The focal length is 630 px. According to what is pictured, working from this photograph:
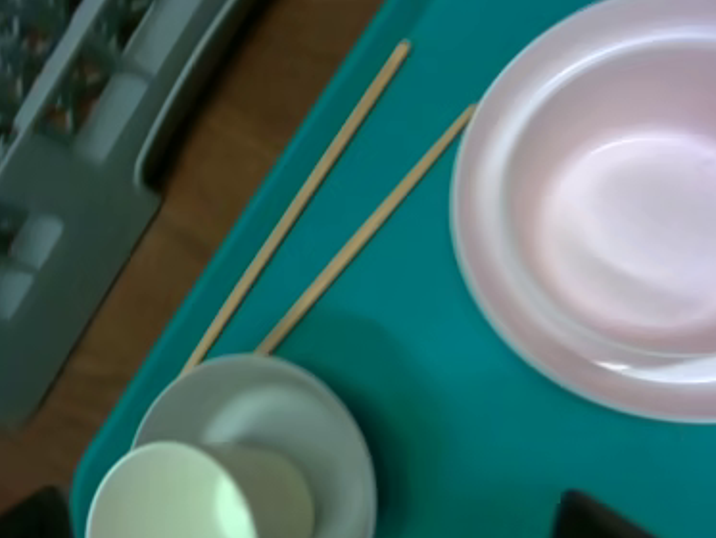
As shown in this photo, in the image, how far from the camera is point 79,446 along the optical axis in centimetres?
34.6

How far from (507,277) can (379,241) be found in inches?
2.67

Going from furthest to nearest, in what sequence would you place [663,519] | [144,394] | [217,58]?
[217,58] > [144,394] > [663,519]

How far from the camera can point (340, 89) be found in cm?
32.9

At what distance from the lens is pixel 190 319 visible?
0.327 metres

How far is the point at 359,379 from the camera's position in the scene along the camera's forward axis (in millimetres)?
307

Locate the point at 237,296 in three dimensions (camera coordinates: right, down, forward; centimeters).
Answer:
(-6.5, 1.5, 32.8)

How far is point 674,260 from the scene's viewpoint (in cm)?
27.3

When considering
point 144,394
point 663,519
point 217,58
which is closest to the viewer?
point 663,519

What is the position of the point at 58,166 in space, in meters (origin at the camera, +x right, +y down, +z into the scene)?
(-0.144, -0.049, 0.291)

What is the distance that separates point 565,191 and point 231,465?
0.188m

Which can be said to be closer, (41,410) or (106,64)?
(106,64)

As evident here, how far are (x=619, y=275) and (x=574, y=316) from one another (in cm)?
2.5

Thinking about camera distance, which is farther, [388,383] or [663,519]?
[388,383]

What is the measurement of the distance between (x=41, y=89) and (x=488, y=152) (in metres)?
0.204

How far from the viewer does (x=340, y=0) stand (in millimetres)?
354

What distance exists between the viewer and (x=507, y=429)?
283 mm

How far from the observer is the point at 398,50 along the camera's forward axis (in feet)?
1.082

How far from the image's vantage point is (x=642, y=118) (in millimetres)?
286

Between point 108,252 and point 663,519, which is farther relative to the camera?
point 108,252

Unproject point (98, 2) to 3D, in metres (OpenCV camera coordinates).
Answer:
(-0.114, -0.117, 0.269)

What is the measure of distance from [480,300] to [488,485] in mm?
83

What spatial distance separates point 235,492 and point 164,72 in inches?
8.42
